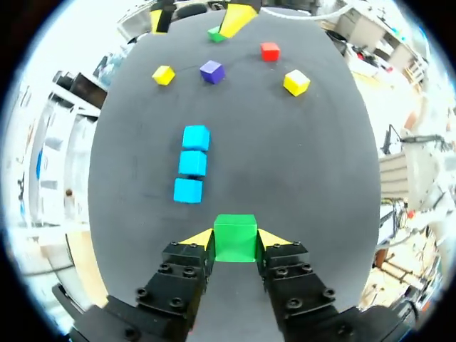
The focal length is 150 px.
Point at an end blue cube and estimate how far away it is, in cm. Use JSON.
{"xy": [187, 189], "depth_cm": 19.0}
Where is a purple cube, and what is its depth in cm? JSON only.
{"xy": [212, 73], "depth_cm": 21.1}
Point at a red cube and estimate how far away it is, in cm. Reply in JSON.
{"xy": [269, 49], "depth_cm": 20.3}
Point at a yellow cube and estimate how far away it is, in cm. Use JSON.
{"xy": [164, 75], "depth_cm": 23.2}
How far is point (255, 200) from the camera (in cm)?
20.6
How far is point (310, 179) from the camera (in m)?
0.200
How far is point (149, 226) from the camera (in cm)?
22.2
